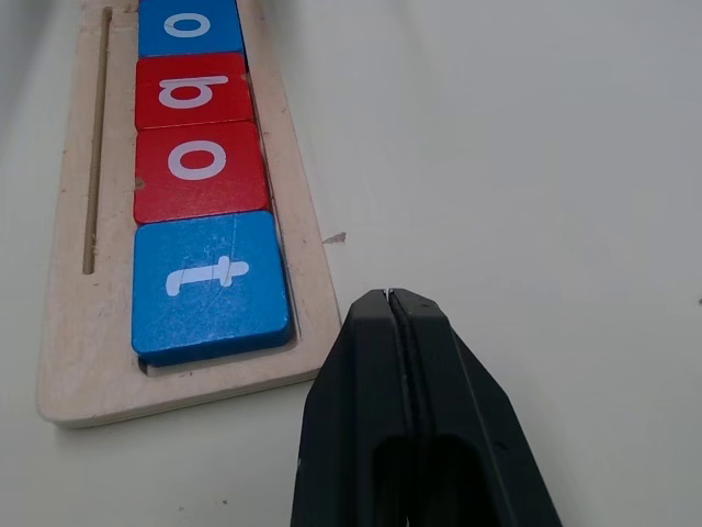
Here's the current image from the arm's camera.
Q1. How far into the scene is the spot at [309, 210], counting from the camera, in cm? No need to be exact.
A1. Roughly 12 cm from the viewpoint.

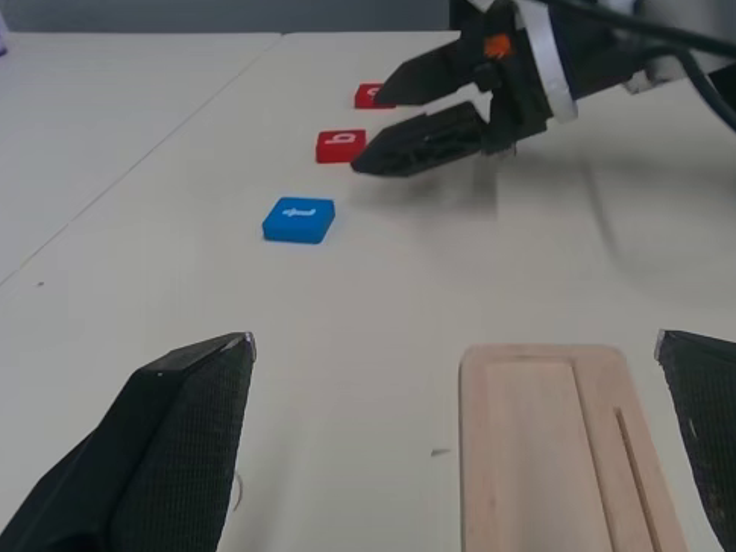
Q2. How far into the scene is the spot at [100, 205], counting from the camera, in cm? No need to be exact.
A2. Roughly 40 cm from the viewpoint.

